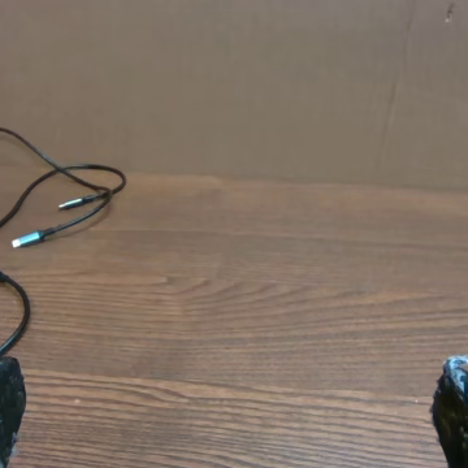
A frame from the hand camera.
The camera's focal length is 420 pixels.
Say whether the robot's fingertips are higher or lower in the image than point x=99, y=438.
higher
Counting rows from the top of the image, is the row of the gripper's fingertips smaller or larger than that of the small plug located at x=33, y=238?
larger
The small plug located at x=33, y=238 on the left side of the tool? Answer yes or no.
yes
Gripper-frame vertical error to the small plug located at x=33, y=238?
down by 0.127 metres
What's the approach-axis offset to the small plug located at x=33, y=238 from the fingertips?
about 0.327 metres
